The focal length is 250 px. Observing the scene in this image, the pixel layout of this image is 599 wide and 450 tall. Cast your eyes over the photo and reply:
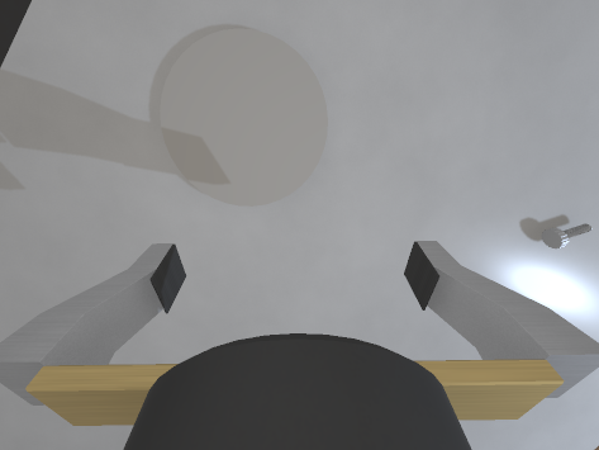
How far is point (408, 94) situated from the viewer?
15.7 centimetres

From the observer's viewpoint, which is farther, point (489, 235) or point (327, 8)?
point (489, 235)

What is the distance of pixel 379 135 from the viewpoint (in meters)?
0.161

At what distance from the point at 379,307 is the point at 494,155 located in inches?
5.18

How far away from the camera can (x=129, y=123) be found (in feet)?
0.489

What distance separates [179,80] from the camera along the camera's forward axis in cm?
14.3

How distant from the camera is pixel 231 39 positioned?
5.52 inches

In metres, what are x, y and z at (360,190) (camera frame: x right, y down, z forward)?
(0.041, -0.022, 0.168)

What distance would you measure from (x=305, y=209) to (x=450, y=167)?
0.332 feet

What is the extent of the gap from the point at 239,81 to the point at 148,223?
106mm

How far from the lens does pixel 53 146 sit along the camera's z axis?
149mm

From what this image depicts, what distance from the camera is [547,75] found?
0.527ft

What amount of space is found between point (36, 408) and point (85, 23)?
269mm

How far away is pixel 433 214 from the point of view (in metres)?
0.175

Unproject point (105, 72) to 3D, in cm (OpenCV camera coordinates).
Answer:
(-11.2, -8.7, 14.3)

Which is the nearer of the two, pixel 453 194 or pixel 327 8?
pixel 327 8

